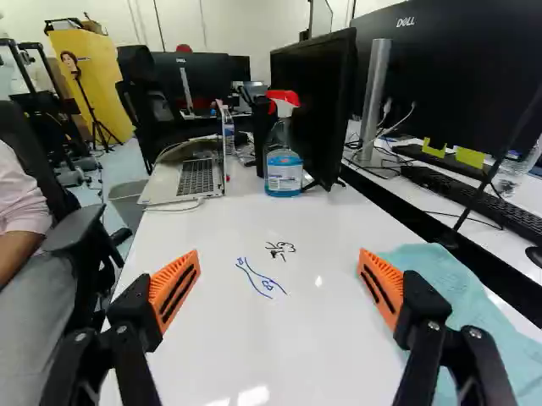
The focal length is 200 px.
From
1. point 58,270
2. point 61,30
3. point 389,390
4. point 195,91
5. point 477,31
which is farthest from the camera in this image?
point 61,30

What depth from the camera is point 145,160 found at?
1530 mm

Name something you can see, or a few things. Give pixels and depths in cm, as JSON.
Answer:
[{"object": "white counter", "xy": [221, 347], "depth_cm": 25.9}]

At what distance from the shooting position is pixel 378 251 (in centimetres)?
40.8

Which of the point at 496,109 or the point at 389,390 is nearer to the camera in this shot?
the point at 389,390

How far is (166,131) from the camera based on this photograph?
48.18 inches

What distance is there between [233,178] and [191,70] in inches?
47.86

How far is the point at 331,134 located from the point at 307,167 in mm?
163

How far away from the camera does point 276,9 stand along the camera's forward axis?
3.148 meters

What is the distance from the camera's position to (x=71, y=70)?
2.296 metres

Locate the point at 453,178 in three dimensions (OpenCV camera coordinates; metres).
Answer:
(0.563, -0.104, 0.646)

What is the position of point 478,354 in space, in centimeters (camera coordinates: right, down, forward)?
(9.2, 6.7, 8.9)

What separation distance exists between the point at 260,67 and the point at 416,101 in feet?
12.040

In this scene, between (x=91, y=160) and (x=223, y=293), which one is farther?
(x=91, y=160)

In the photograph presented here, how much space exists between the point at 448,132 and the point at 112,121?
4027 millimetres

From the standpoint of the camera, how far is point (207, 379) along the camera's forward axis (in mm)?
229

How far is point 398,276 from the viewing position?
5.29 inches

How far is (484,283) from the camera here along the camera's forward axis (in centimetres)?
39.4
